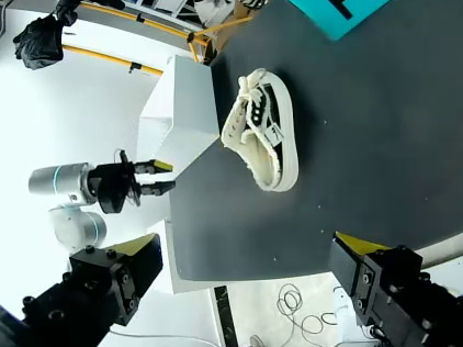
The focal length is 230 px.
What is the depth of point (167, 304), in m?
1.372
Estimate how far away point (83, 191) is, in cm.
39.2
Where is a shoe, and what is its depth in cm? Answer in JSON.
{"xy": [262, 131], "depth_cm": 38.8}
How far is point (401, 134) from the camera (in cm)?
27.7
